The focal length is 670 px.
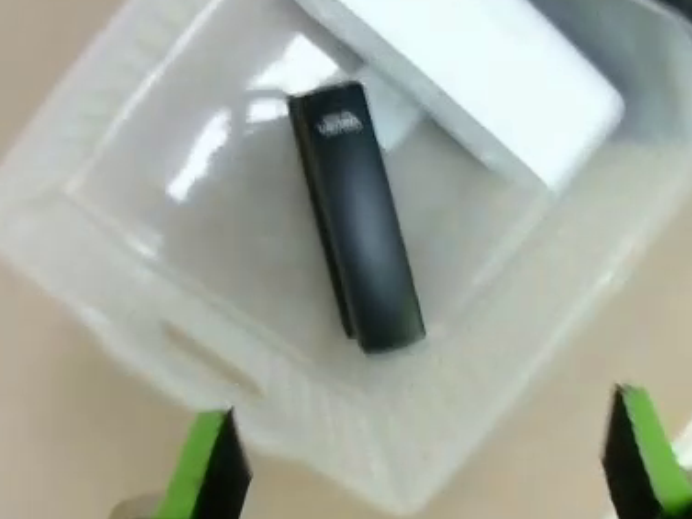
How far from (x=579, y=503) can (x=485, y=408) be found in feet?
0.54

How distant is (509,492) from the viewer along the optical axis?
36.4 centimetres

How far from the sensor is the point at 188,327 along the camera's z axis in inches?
10.69

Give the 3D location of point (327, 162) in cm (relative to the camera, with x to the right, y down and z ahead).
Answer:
(-0.7, -3.8, 26.0)

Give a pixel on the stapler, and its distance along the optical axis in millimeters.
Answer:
[357, 217], 263 millimeters

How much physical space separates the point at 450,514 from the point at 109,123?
0.906 ft

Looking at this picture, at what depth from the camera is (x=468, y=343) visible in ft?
1.02

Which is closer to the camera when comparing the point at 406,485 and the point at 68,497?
the point at 406,485

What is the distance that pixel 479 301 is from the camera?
0.32 meters

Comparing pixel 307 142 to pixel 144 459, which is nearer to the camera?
pixel 307 142

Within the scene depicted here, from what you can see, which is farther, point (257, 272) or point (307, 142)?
point (257, 272)

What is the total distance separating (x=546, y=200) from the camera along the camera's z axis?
1.050 ft

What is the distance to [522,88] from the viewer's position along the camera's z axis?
23.1 centimetres

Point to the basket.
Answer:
(105, 105)

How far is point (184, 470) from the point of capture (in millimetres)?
121

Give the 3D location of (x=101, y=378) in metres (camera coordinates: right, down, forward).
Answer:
(-0.120, 0.060, 0.311)

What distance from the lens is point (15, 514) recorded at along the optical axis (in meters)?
0.32

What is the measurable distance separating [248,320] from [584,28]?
19.8 cm

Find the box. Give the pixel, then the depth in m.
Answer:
(454, 63), 0.226 m

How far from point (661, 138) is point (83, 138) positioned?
240mm
